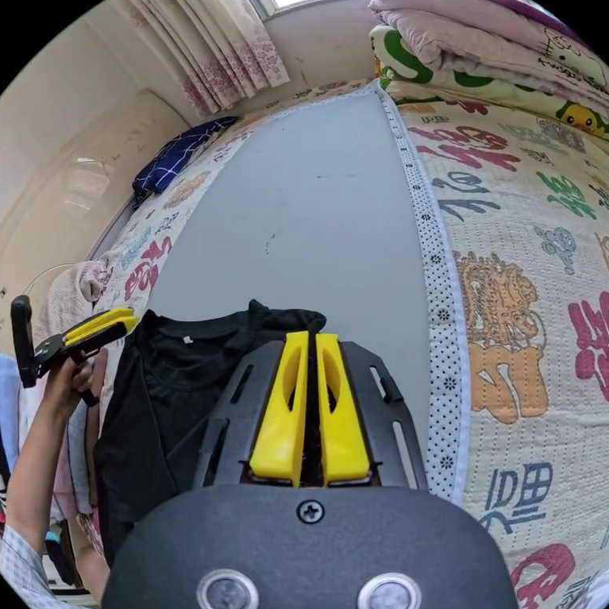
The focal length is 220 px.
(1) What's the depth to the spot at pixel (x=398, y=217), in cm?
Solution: Around 37cm
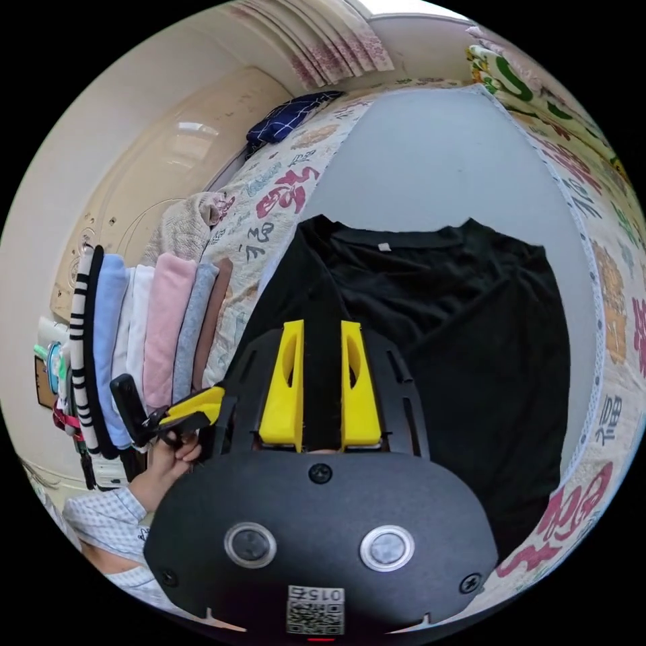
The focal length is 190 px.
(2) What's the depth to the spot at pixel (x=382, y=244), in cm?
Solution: Around 29cm
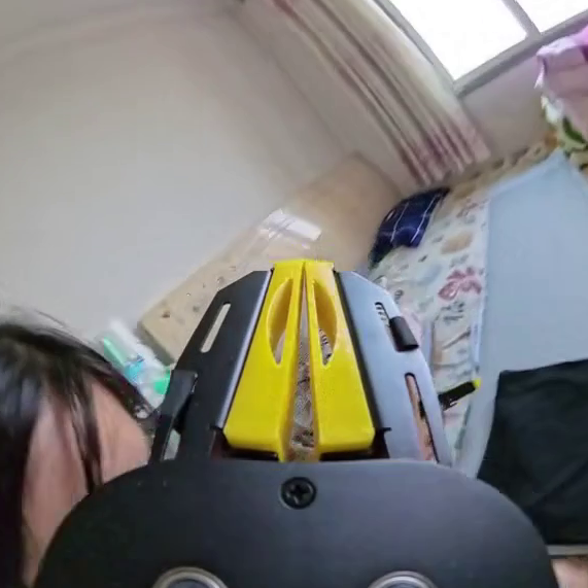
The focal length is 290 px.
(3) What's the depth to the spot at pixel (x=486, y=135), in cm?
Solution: Around 211cm
